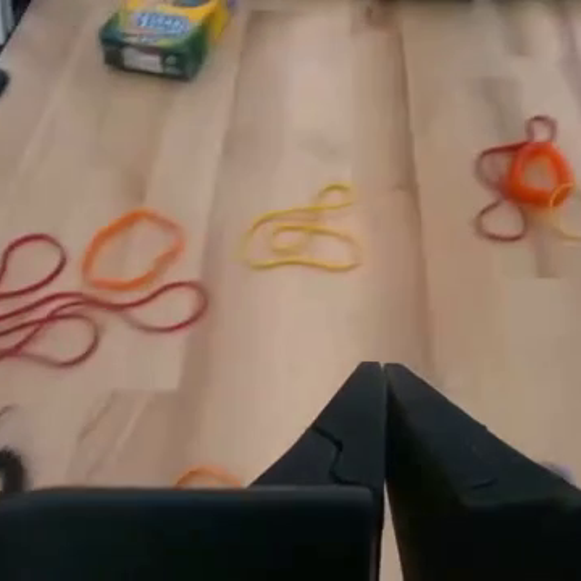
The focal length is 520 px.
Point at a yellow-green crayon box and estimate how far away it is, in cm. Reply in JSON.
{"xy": [158, 34], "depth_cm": 40.5}
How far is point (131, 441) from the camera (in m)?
0.26
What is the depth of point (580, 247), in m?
0.34
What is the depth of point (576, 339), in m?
0.30
